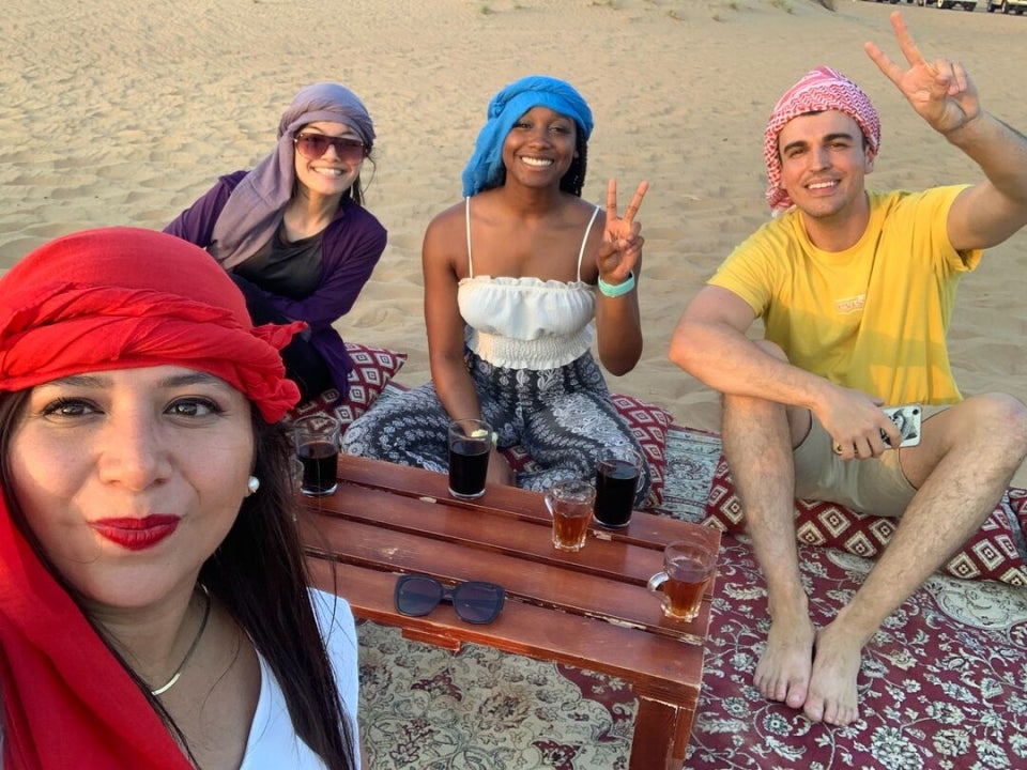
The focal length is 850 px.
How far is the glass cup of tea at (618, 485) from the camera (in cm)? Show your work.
Edge pixels: (611, 453), (609, 528)
Real size ≈ 21.0 cm
Size in pixels = √((611 - 609)² + (528 - 453)²) = 75 px
Depth = focal length · real size / size in pixels = 850 · 21.0 / 75 = 238.0 cm
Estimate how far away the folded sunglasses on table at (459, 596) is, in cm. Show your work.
Edge pixels: (394, 592), (503, 606)
Real size ≈ 26.4 cm
Size in pixels = √((503 - 394)² + (606 - 592)²) = 110 px
Depth = focal length · real size / size in pixels = 850 · 26.4 / 110 = 204.0 cm
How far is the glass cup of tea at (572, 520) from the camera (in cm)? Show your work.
Edge pixels: (569, 480), (569, 551)
Real size ≈ 18.6 cm
Size in pixels = 551 - 480 = 71 px
Depth = focal length · real size / size in pixels = 850 · 18.6 / 71 = 222.7 cm
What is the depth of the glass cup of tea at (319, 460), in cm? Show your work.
Edge pixels: (317, 413), (317, 496)
Real size ≈ 23.7 cm
Size in pixels = 496 - 413 = 83 px
Depth = focal length · real size / size in pixels = 850 · 23.7 / 83 = 242.7 cm
